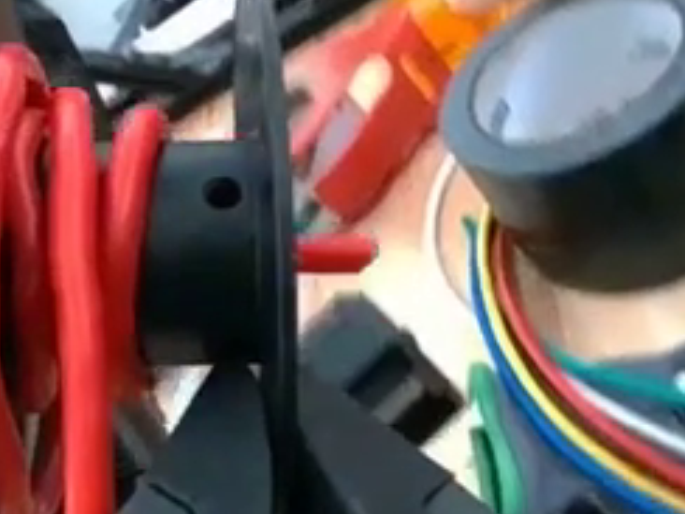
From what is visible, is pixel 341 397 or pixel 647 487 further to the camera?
pixel 647 487

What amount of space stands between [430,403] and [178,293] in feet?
0.407

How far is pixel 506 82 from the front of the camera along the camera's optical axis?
0.375 meters

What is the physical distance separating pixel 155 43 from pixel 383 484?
78.1 cm

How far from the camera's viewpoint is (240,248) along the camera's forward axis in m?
0.107

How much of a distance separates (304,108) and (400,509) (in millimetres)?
454

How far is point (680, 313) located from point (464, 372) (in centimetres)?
8.3

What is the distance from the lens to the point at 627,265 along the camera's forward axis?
1.173ft

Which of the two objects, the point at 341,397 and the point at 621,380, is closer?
the point at 341,397

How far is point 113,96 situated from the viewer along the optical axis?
726mm

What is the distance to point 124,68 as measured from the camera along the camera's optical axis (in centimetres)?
66.4

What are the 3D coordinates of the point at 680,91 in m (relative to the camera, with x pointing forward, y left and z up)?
(0.319, -0.107, 0.054)

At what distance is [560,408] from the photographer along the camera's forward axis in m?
0.341

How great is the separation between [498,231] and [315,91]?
0.136 m

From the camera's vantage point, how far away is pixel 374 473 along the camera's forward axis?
0.076m

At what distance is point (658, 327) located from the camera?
1.167ft

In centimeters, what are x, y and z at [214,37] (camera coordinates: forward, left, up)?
(71.6, 10.3, 17.4)

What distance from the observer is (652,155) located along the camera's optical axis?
1.060ft

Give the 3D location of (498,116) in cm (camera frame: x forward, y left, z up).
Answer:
(36.4, -5.7, 5.4)

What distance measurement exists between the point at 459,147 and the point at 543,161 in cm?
3.9

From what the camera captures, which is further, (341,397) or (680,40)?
(680,40)
